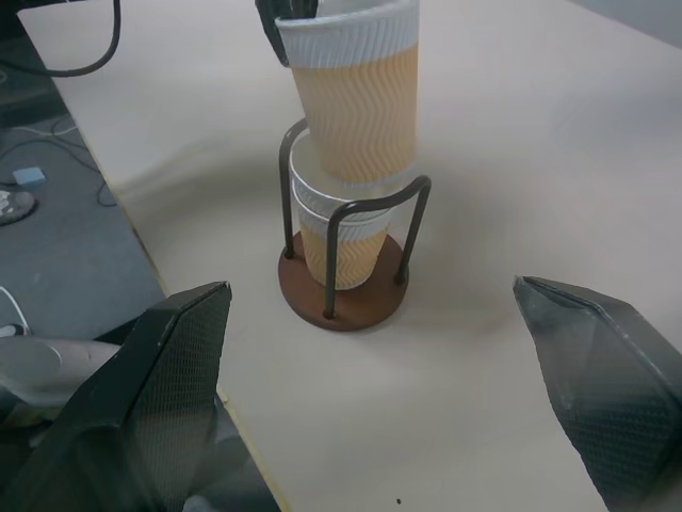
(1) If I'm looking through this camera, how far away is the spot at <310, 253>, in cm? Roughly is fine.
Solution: It's 29 cm away.
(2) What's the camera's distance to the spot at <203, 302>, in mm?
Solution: It's 84 mm away.
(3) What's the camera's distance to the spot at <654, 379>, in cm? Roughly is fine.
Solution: Its depth is about 6 cm.
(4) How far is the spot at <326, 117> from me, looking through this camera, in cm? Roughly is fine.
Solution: Somewhere near 20 cm.
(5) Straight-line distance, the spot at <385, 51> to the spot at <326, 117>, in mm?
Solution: Somewhere around 42 mm.
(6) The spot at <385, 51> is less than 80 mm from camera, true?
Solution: No.
